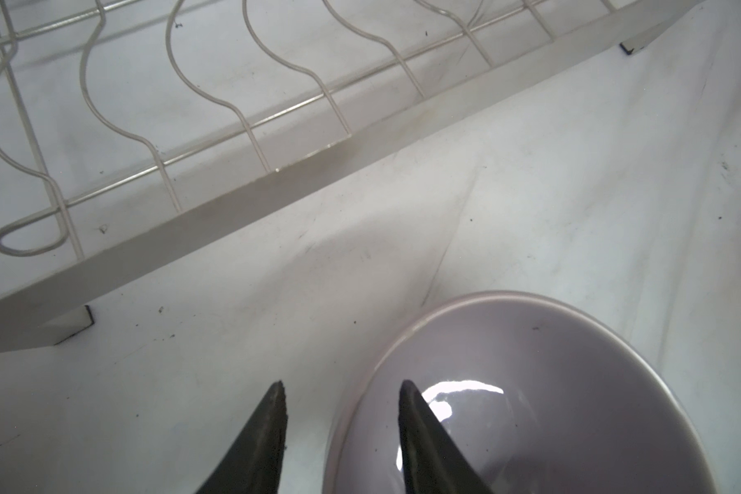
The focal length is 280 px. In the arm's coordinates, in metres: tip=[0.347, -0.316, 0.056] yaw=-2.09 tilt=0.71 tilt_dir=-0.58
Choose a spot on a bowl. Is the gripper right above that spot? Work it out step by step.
Bowl: at (559, 414)
Spot straight below the gripper: (340, 400)
Gap right in the picture ≈ 0.087 m
Gap up in the picture ≈ -0.010 m
Picture right, in the arm's axes = (cos(yaw), sin(yaw)) = (cos(-2.09), sin(-2.09)) = (-0.496, -0.868)
Picture up, in the arm's axes = (-sin(yaw), cos(yaw)) = (0.868, -0.496)
Move = gap right · picture right + gap up · picture up = 0.087 · (-0.496, -0.868) + (-0.010) · (0.868, -0.496) = (-0.052, -0.071) m
Target = tip + move = (0.347, -0.316) + (-0.052, -0.071) = (0.295, -0.387) m
Distance to move = √((-0.052)² + (-0.071)²) = 0.088 m
Lined up (within 0.02 m)? 0.088 ≥ 0.02, so no
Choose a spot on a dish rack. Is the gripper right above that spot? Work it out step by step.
Dish rack: at (123, 199)
Spot straight below the gripper: (340, 400)
Gap right in the picture ≈ -0.113 m
Gap up in the picture ≈ 0.083 m
Picture right, in the arm's axes = (cos(yaw), sin(yaw)) = (cos(-2.09), sin(-2.09)) = (-0.496, -0.868)
Picture up, in the arm's axes = (-sin(yaw), cos(yaw)) = (0.868, -0.496)
Move = gap right · picture right + gap up · picture up = -0.113 · (-0.496, -0.868) + 0.083 · (0.868, -0.496) = (0.128, 0.057) m
Target = tip + move = (0.347, -0.316) + (0.128, 0.057) = (0.475, -0.259) m
Distance to move = √(0.128² + 0.057²) = 0.140 m
Lined up (within 0.02 m)? 0.140 ≥ 0.02, so no
